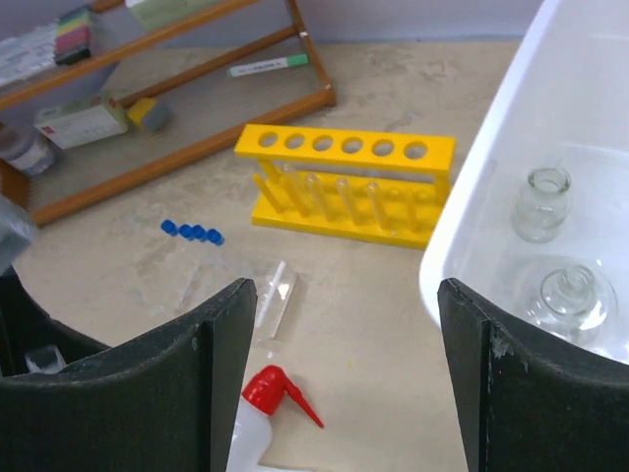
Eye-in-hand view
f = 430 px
Input: Someone sharing the camera's viewpoint is told to glance toward the white bin at (626, 103). With 12 o'clock straight ahead, should they glance nearer 9 o'clock or 3 o'clock?
Output: 3 o'clock.
Input: After a top-bottom mirror of this image, would the part of the white bin at (626, 103) sit in the left or right half?
Output: Right.
